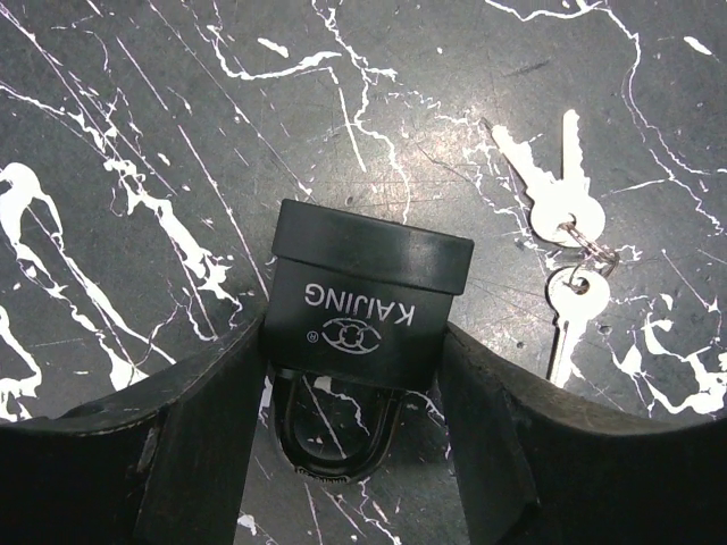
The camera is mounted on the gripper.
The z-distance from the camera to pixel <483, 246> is 151 mm.
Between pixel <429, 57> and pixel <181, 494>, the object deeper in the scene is pixel <429, 57>.
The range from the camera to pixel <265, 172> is 149 mm.
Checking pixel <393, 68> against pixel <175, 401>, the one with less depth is pixel <175, 401>.
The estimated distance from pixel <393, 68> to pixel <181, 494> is 134 mm.
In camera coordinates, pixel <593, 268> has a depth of 151 mm.
